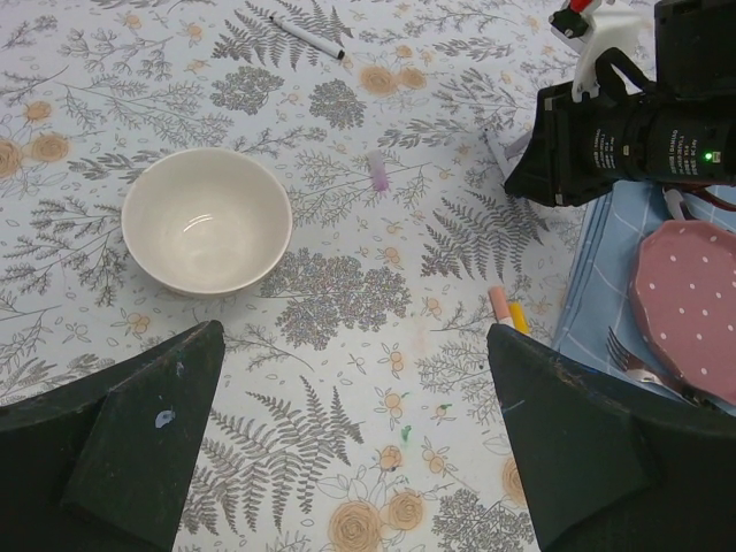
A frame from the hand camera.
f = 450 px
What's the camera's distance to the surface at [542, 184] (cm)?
41.3
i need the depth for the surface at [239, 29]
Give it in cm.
46.5
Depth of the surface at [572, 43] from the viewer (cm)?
33.9
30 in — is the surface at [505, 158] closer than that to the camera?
yes
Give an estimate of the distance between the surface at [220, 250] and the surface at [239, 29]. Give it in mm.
255
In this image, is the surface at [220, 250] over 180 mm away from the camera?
yes
